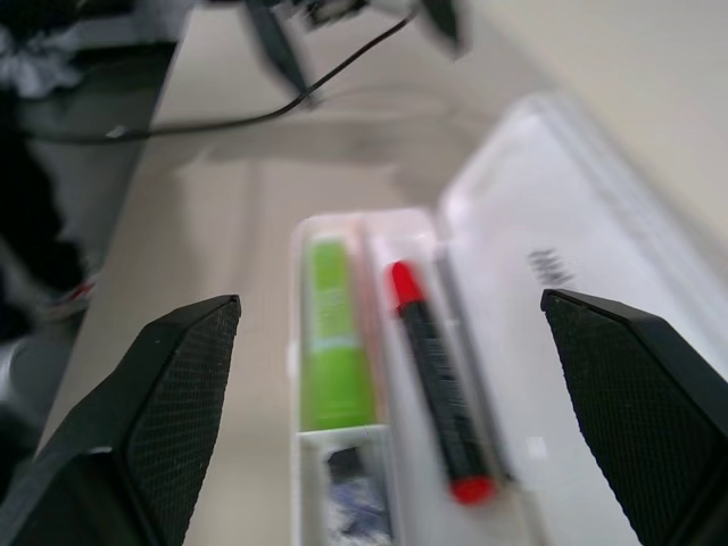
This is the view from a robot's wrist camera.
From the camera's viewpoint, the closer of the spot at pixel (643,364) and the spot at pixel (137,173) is the spot at pixel (643,364).
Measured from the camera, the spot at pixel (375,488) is 177 millimeters away.
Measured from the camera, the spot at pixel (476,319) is 227 millimeters away.
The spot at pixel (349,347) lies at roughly 218 millimeters from the camera.
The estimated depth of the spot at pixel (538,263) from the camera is 199 millimeters.
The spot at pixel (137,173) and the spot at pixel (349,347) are 244 millimeters apart.
